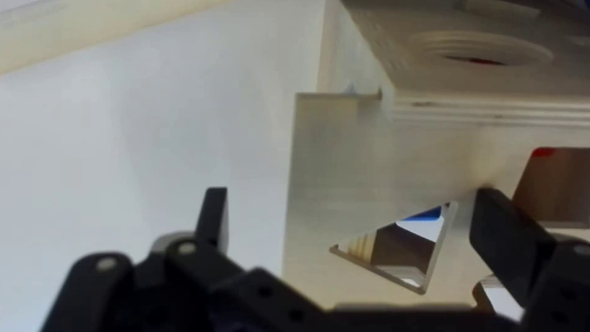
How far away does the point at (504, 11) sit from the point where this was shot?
Approximately 21.0 centimetres
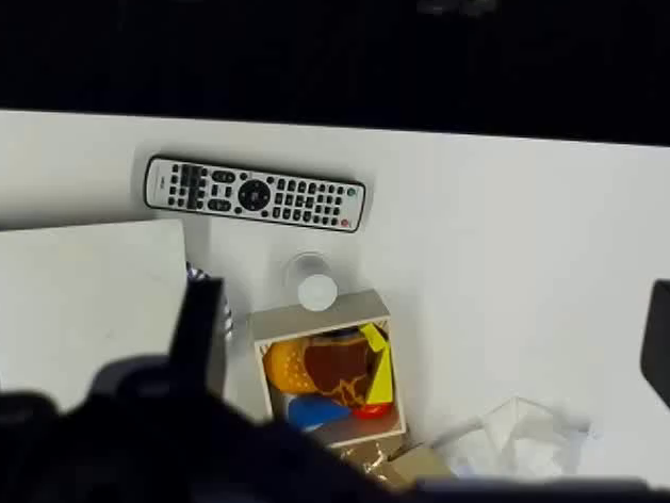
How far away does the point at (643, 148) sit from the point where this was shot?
Approximately 79.2 centimetres
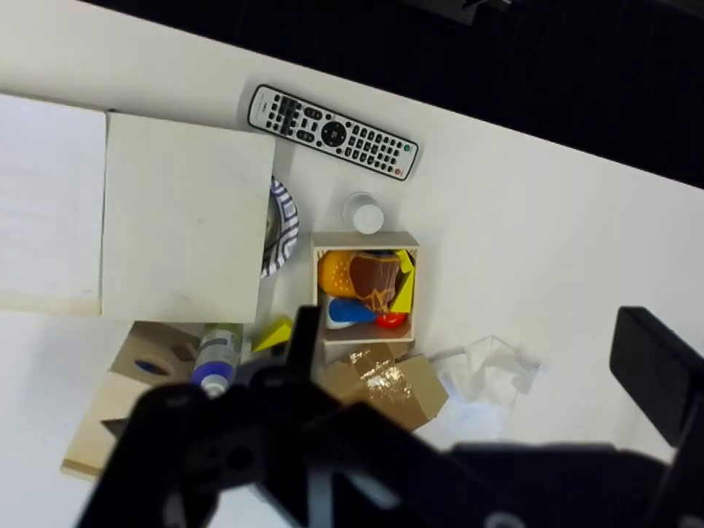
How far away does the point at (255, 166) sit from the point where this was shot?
Approximately 61.2 centimetres
